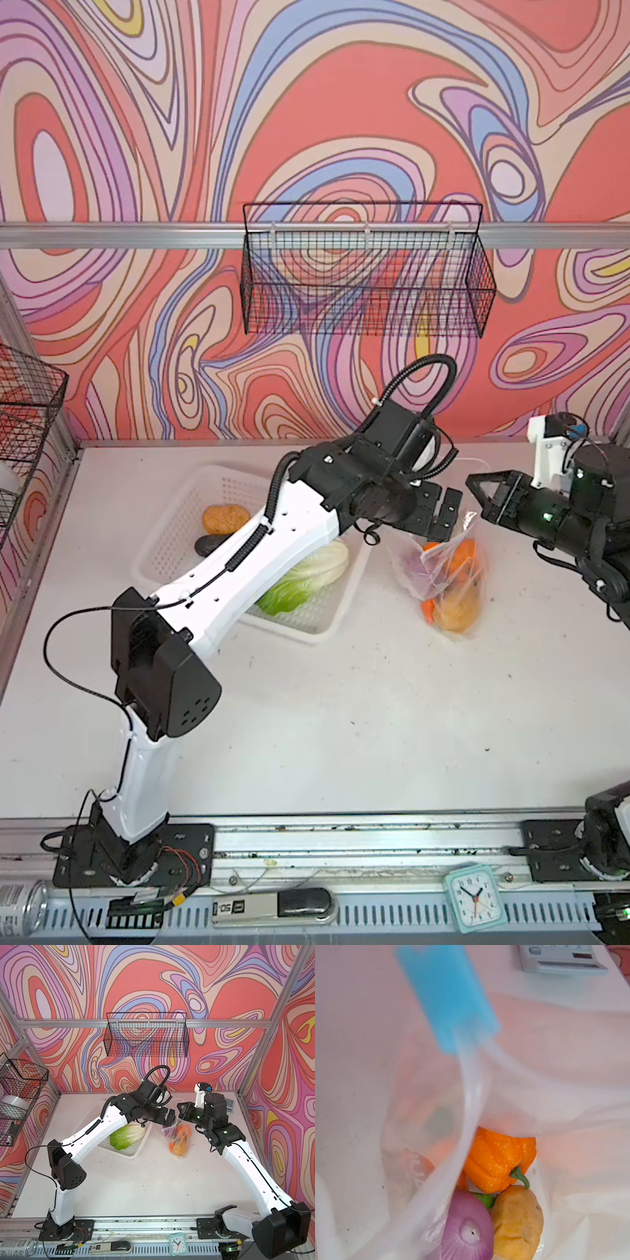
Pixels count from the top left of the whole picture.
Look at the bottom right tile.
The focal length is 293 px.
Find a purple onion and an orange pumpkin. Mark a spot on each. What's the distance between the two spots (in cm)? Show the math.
Purple onion: pixel (466, 1244), depth ≈ 25.6 cm
Orange pumpkin: pixel (498, 1159), depth ≈ 29.2 cm
Difference across the image ≈ 7.5 cm
Depth difference = 29.2 - 25.6 = 3.6 cm
Distance = √(difference across the image² + depth difference²) = √(7.5² + 3.6²) = 8.3 cm
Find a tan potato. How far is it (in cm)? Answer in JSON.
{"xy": [517, 1229], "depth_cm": 29.8}
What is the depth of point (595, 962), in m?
0.445
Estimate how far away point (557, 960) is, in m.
0.426
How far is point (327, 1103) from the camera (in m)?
0.333
